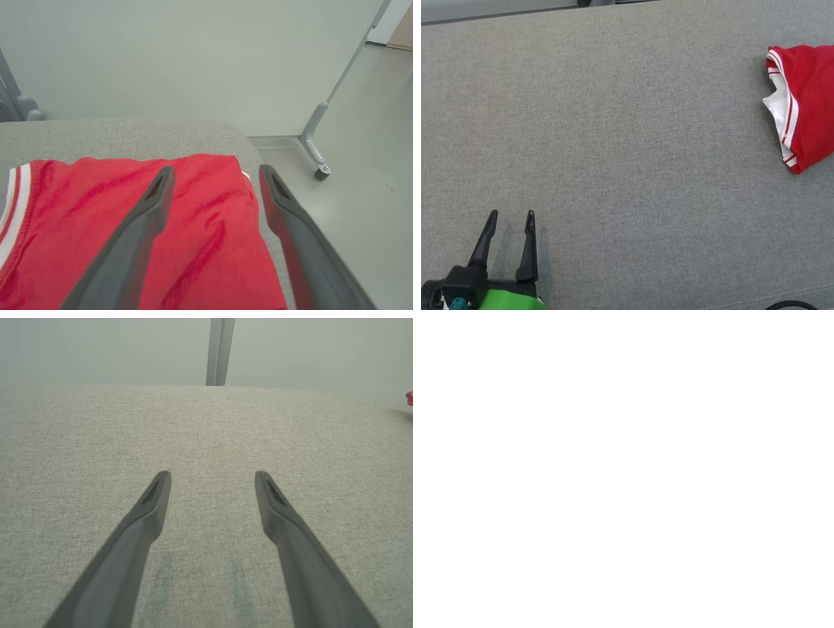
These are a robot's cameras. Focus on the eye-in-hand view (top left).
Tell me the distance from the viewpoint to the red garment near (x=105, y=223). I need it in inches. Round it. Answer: Maybe 7 inches.
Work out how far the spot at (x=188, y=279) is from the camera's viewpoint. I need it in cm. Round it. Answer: The spot at (x=188, y=279) sits about 16 centimeters away.
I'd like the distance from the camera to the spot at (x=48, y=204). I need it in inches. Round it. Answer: It's 7 inches away.
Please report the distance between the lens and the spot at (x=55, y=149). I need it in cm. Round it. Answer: Approximately 27 centimeters.
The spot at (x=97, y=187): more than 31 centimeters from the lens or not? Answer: Nope
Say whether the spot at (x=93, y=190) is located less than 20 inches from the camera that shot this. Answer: Yep
